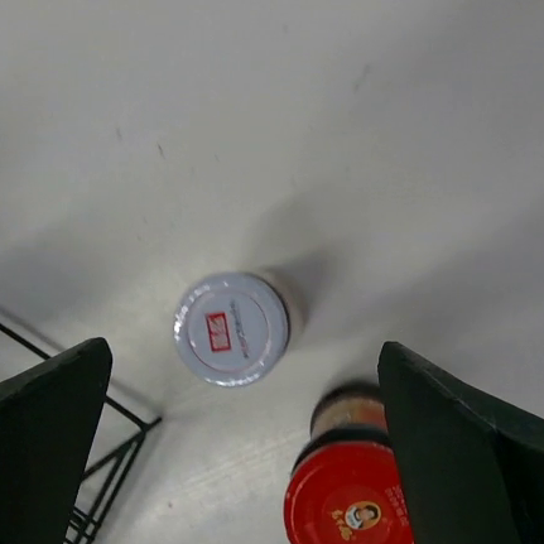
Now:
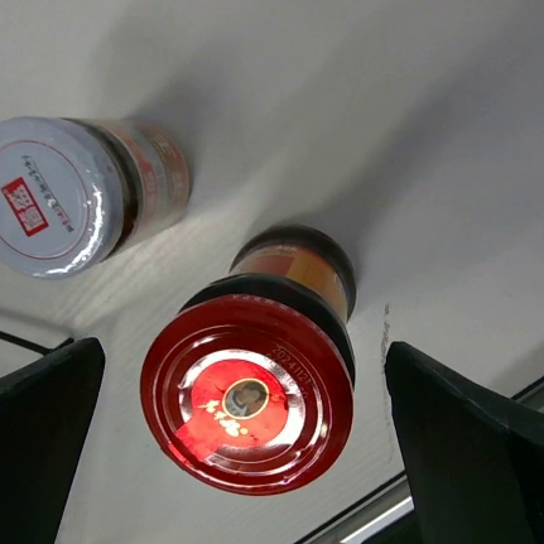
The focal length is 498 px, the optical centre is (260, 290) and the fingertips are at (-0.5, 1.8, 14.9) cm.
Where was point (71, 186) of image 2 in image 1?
[257, 328]
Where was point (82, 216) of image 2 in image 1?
[259, 351]
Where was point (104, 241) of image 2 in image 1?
[265, 370]
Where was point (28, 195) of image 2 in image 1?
[224, 325]
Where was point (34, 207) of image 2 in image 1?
[225, 334]
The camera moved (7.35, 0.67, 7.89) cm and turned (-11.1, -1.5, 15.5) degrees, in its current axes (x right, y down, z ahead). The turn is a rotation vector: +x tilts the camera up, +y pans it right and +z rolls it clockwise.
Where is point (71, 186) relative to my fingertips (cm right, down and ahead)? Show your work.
Match in image 1: (257, 328)
Lens distortion: small
Without the rotation = (257, 328) rotated by (11.1, 1.5, -15.5) degrees = (267, 230)
Parallax in x = 267 - 71 = 196 px
Pixels from centre = 267 - 260 = 7 px
Depth = (focal length * move right - pixels from centre * move ahead) / parallax = (498 * 7.35 - 7 * 7.89) / 196 = (3660.3 - 55.23) / 196 = 3605.07 / 196 = 18.4 cm
Right of the camera = (x - centre x) * depth / focal length = (71 - 260) * 18.4 / 498 = -7.0 cm
Down from the camera = (y - centre y) * depth / focal length = (186 - 290) * 18.4 / 498 = -3.8 cm
From the fingertips = (right, down, depth) - fingertips = (-7.0, -3.8, 18.4) - (-0.5, 1.8, 14.9) = (-6.5, -5.6, 3.5) cm
Between the fingers? no
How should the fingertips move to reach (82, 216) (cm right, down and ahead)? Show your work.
Match in image 1: (259, 351)
Lens distortion: small
Without the rotation = (259, 351) rotated by (11.1, 1.5, -15.5) degrees = (275, 252)
Parallax in x = 275 - 82 = 193 px
Pixels from centre = 275 - 260 = 15 px
Depth = (focal length * move right - pixels from centre * move ahead) / parallax = (498 * 7.35 - 15 * 7.89) / 193 = (3660.3 - 118.35) / 193 = 3541.95 / 193 = 18.4 cm
Right of the camera = (x - centre x) * depth / focal length = (82 - 260) * 18.4 / 498 = -6.6 cm
Down from the camera = (y - centre y) * depth / focal length = (216 - 290) * 18.4 / 498 = -2.7 cm
From the fingertips = (right, down, depth) - fingertips = (-6.6, -2.7, 18.4) - (-0.5, 1.8, 14.9) = (-6.1, -4.5, 3.5) cm
Between the fingers? no
